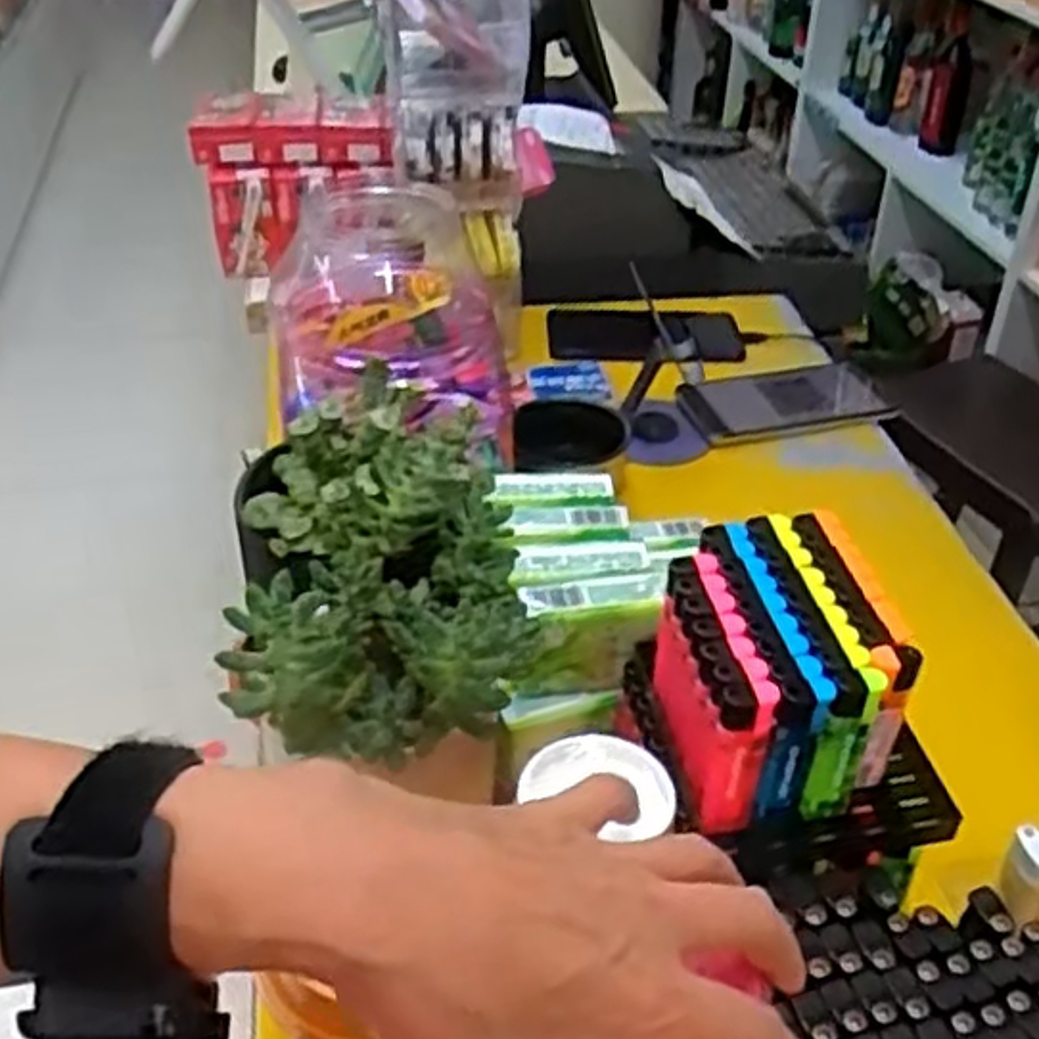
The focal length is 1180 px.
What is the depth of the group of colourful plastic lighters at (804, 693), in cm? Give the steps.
Edges: (806, 512), (806, 822)
Actual size ≈ 12.9 cm
Size in pixels = 822 − 512 = 310 px
Distance from the camera = focal length × actual size ÷ size in pixels = 1180 × 12.9 ÷ 310 = 49.1 cm
